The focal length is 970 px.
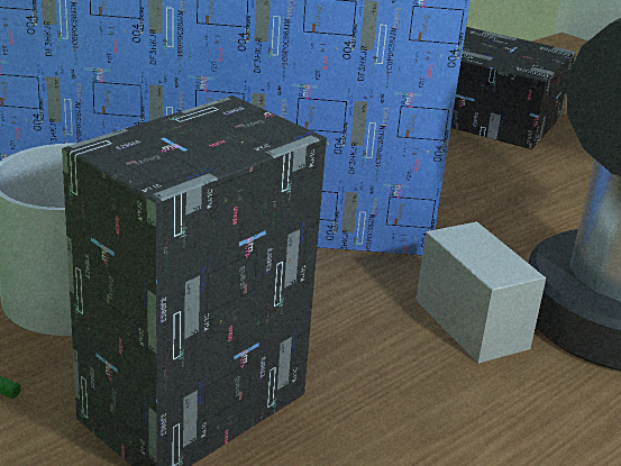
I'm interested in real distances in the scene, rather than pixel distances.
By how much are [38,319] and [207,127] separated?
0.19m

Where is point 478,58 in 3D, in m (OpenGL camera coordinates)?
(0.152, 0.157, -0.873)

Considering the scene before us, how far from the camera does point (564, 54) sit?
90.1 cm

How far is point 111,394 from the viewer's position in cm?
48.3

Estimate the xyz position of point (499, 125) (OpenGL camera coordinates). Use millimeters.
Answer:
(170, 97, -873)

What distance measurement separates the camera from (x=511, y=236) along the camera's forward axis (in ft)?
2.39

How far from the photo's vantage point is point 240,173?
435 mm

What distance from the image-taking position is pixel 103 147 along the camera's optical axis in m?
0.44

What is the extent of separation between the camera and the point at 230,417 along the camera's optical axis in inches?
19.89

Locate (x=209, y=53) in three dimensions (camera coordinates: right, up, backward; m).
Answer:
(-0.065, 0.116, -0.623)

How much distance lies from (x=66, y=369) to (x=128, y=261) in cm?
15.2

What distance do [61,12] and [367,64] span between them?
19.8 cm

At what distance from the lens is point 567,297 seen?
0.59 m

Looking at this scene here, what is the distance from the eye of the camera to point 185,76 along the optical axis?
0.63m

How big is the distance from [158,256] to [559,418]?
26.2 cm

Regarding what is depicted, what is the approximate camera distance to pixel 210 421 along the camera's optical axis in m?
0.49

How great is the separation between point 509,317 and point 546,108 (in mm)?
345
